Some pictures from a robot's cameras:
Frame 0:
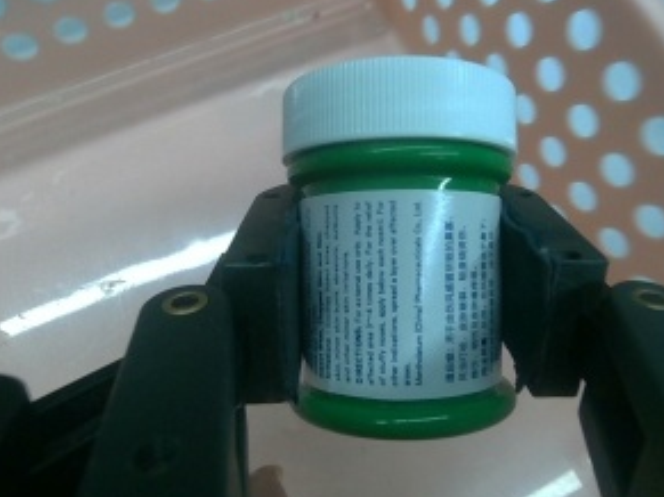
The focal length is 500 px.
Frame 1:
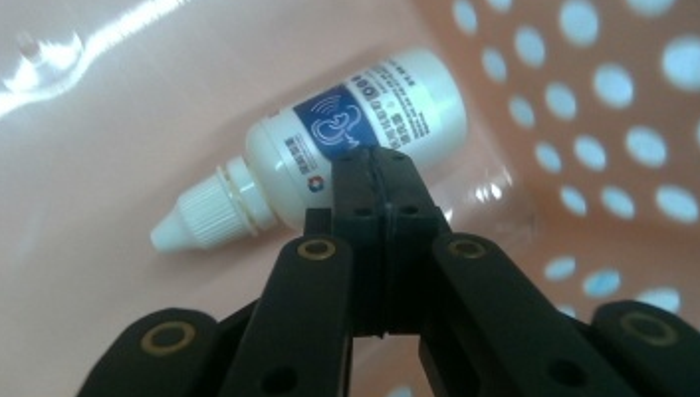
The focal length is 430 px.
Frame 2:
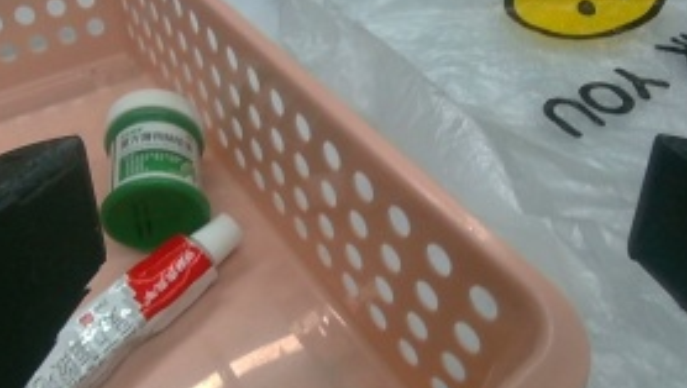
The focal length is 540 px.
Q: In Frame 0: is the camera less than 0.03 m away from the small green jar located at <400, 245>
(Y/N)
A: N
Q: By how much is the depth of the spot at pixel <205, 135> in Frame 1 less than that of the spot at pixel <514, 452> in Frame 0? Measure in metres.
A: 0.022 m
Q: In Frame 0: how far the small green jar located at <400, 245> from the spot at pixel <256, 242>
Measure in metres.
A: Approximately 0.024 m
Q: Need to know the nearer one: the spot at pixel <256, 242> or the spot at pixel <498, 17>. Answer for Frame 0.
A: The spot at pixel <256, 242>
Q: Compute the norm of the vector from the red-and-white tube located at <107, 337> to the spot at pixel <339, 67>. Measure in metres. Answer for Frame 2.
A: Approximately 0.184 m
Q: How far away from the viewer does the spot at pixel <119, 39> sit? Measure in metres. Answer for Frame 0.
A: Approximately 0.164 m
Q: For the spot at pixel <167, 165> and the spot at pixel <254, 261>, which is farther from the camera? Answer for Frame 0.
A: The spot at pixel <167, 165>
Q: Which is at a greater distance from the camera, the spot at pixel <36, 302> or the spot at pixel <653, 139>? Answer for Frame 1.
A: The spot at pixel <36, 302>
